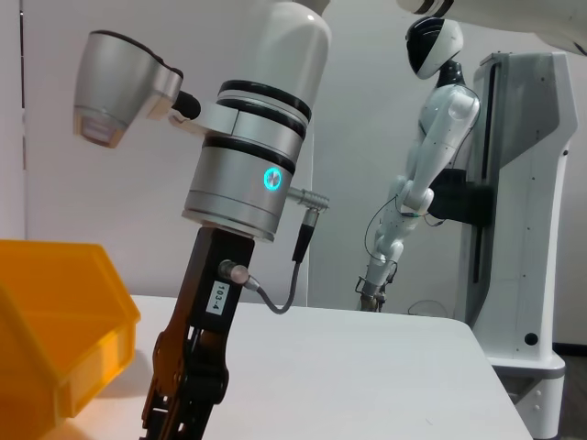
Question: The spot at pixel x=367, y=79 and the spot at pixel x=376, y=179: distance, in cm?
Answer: Approximately 48.2 centimetres.

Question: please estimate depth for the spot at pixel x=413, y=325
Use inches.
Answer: Approximately 26.3 inches.

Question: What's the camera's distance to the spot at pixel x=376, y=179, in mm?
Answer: Approximately 2749 millimetres.

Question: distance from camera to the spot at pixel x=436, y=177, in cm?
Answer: Approximately 190.5 centimetres.

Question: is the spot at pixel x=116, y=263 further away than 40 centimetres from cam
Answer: Yes.

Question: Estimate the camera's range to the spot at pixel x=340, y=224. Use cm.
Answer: Approximately 277.9 centimetres.

